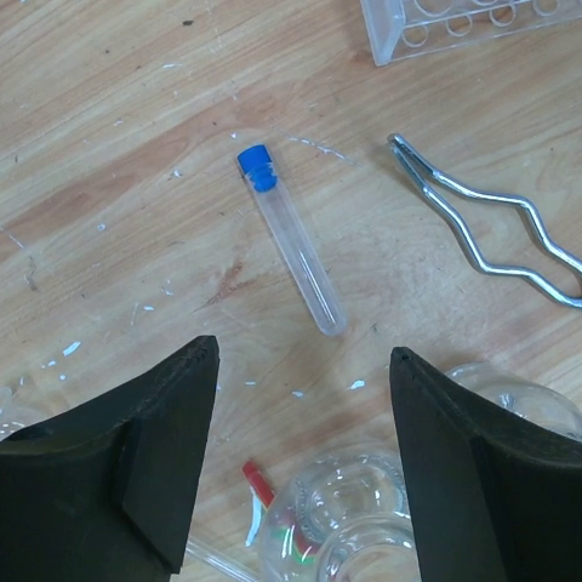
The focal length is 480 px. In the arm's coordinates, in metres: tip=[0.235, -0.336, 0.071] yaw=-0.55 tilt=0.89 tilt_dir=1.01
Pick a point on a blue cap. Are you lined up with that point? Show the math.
Blue cap: at (255, 160)
Where the gripper would land if lowered vertically: (302, 340)
Offset right in the picture ≈ -0.021 m
Offset up in the picture ≈ 0.073 m
Picture right, in the arm's axes = (cos(yaw), sin(yaw)) = (cos(-0.55), sin(-0.55)) = (0.853, -0.523)
Picture up, in the arm's axes = (-sin(yaw), cos(yaw)) = (0.523, 0.853)
Move = offset right × picture right + offset up × picture up = -0.021 × (0.853, -0.523) + 0.073 × (0.523, 0.853) = (0.020, 0.073) m
Goal = tip + move = (0.235, -0.336) + (0.020, 0.073) = (0.255, -0.263) m
Distance to move = √(0.020² + 0.073²) = 0.076 m
Lined up (within 0.02 m)? 0.076 ≥ 0.02, so no
